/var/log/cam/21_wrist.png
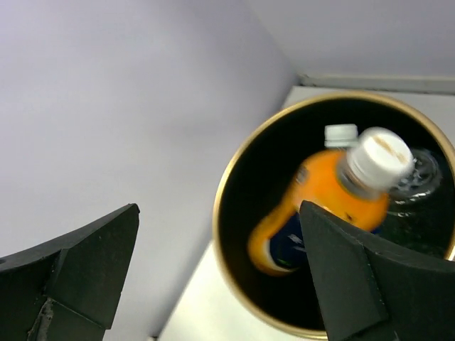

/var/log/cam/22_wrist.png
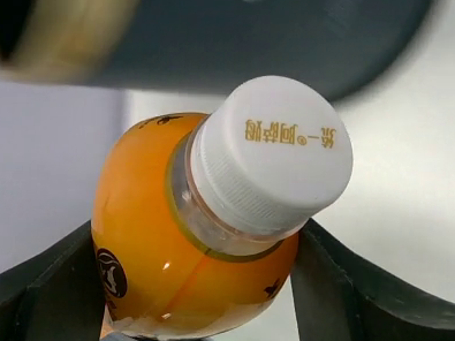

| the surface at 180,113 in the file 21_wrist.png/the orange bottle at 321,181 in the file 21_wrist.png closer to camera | orange bottle at 321,181 in the file 21_wrist.png |
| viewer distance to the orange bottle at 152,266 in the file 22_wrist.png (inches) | 4.2 |
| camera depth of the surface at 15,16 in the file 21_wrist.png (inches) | 14.1 |
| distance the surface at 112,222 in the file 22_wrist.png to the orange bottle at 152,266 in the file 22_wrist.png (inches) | 0.6 |
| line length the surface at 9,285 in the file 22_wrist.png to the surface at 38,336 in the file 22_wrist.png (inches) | 0.5 |
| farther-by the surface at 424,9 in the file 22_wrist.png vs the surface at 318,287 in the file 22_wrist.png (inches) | 8.8 |
